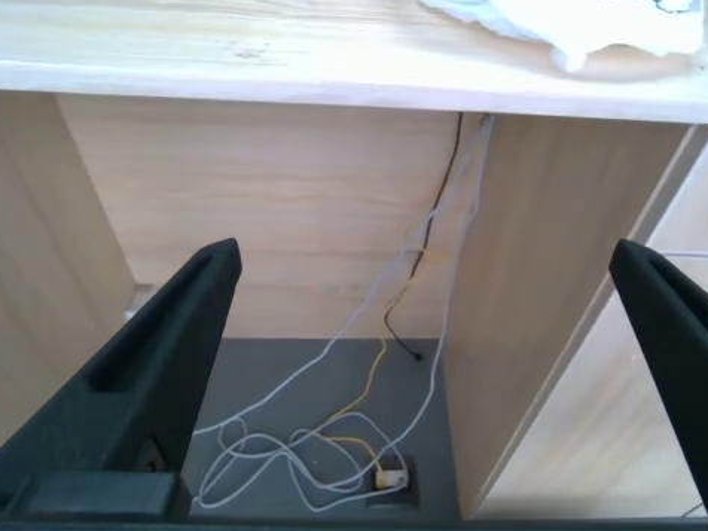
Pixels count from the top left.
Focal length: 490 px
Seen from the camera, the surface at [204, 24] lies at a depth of 37.5 centimeters.
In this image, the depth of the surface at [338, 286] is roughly 116.7 centimeters.
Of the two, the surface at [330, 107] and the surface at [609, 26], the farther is the surface at [330, 107].
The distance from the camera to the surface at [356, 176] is 94.9 centimeters.
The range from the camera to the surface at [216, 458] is 111.6 centimeters.
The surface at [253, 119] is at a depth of 87.3 centimeters.
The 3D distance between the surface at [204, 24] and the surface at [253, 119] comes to 50.7 centimeters.
